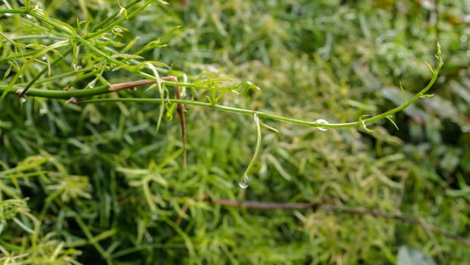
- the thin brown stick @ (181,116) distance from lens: 25.2 centimetres
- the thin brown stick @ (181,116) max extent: 3.0 centimetres
